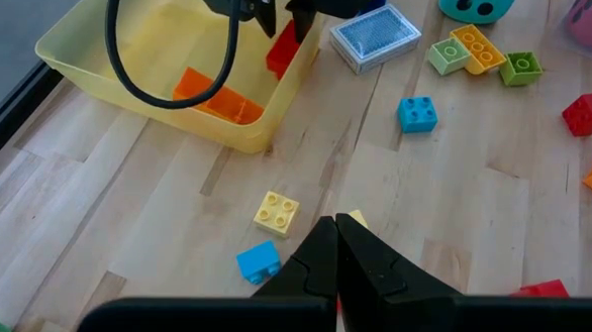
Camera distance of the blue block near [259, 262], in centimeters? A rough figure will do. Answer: 26cm
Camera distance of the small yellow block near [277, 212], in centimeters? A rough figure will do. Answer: 29cm
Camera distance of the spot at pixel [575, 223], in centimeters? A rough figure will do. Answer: 30cm
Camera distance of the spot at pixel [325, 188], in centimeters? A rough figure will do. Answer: 32cm
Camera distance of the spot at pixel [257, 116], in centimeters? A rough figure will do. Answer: 33cm
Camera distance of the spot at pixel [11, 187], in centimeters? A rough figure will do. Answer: 34cm
